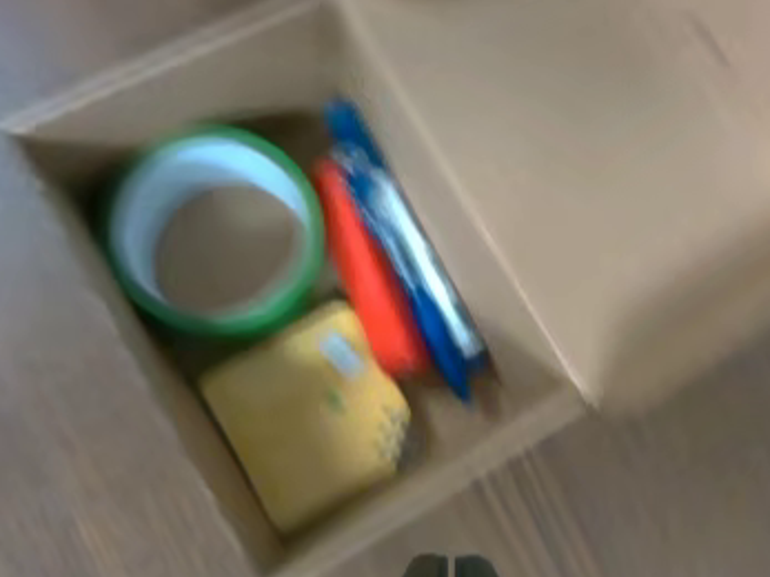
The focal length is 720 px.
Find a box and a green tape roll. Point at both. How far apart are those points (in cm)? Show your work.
Box: at (646, 169), depth ≈ 29.2 cm
Green tape roll: at (223, 156), depth ≈ 33.1 cm
Gap across the image ≈ 18.5 cm
Depth gap = 33.1 - 29.2 = 3.9 cm
Straight-line distance = √(gap across the image² + depth gap²) = √(18.5² + 3.9²) = 18.9 cm
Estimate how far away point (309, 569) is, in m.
0.246
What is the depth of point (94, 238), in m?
0.299
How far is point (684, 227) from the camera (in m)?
0.290
